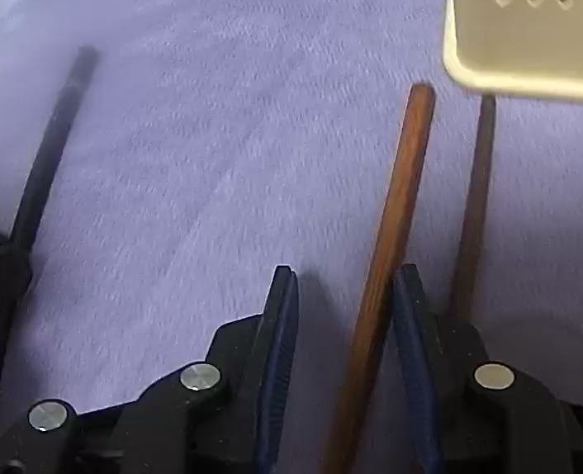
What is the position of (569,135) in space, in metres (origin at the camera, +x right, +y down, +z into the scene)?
(0.084, -0.029, 0.136)

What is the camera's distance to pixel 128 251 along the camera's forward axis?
156mm

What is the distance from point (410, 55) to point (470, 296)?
84 millimetres

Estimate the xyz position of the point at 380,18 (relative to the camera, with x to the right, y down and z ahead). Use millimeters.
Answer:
(32, -79, 170)

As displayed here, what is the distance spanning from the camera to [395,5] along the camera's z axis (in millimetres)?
171

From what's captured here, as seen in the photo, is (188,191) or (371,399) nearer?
(371,399)

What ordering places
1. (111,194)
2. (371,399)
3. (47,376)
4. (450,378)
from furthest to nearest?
(111,194) → (47,376) → (371,399) → (450,378)

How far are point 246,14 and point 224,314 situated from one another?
0.387 ft

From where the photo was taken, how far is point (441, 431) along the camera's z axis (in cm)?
7.1

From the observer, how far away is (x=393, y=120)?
0.15 metres

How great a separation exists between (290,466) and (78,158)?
0.13 m

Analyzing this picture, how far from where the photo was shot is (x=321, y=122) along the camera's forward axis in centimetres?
15.8

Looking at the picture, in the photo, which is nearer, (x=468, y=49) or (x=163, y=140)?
(x=468, y=49)

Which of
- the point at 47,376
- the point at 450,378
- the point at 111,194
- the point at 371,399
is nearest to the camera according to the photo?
the point at 450,378

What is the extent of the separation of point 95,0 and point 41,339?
163 millimetres

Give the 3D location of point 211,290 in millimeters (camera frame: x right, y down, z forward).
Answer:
(-23, 16, 145)

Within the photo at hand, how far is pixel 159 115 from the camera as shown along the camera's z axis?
0.577ft

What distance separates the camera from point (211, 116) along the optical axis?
0.557 feet

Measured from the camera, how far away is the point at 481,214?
0.431ft

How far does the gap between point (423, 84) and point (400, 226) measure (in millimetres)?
50

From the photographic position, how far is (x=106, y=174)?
0.17 m

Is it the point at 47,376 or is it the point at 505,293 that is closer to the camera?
the point at 505,293

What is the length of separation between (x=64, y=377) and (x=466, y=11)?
0.16 metres
